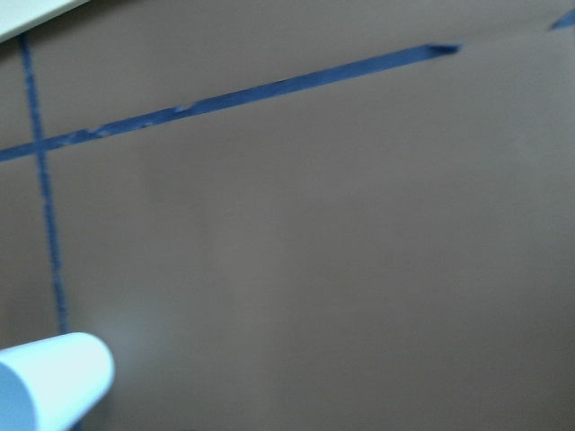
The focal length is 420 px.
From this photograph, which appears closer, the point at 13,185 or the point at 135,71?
the point at 135,71

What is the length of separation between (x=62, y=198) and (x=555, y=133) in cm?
35.7

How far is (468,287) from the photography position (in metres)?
0.27

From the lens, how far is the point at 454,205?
0.27m

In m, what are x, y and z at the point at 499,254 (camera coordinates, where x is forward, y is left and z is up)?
(0.265, -0.134, -0.026)

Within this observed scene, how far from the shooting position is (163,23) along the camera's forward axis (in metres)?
0.31

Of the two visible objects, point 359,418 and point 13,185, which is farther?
point 13,185

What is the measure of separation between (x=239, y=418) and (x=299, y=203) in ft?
0.54

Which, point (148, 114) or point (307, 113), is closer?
point (307, 113)

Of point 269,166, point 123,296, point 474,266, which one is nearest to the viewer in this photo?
point 474,266

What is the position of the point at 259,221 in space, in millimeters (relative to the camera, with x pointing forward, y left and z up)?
(298, 21, -5)

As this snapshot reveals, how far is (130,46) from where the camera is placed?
0.32m

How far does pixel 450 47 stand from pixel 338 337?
207 mm

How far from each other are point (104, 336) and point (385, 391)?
0.22 metres

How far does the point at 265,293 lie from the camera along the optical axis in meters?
0.30

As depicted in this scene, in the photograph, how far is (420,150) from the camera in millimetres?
273

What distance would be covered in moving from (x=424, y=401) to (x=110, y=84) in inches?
12.74

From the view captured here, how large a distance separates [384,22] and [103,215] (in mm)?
250

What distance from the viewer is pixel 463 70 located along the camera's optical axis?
266 millimetres

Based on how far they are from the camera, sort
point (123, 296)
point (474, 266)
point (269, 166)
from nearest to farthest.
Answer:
point (474, 266)
point (269, 166)
point (123, 296)

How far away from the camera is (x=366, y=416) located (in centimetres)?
28.7

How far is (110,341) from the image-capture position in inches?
12.89

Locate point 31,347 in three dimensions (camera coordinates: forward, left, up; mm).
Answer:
(276, 171, -89)
